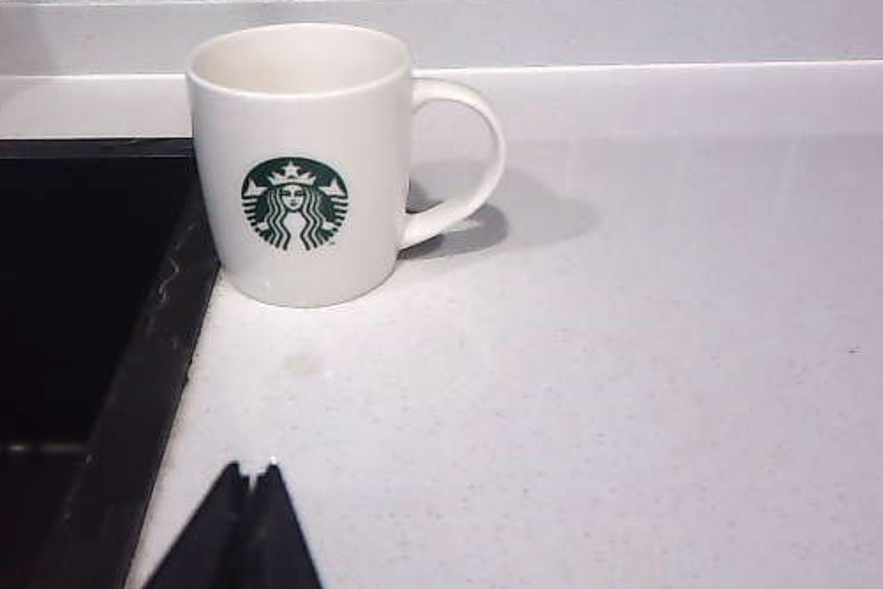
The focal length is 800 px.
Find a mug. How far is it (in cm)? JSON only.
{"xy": [300, 108], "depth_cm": 27.1}
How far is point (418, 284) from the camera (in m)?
0.325
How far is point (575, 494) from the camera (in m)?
0.232
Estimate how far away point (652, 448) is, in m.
0.246
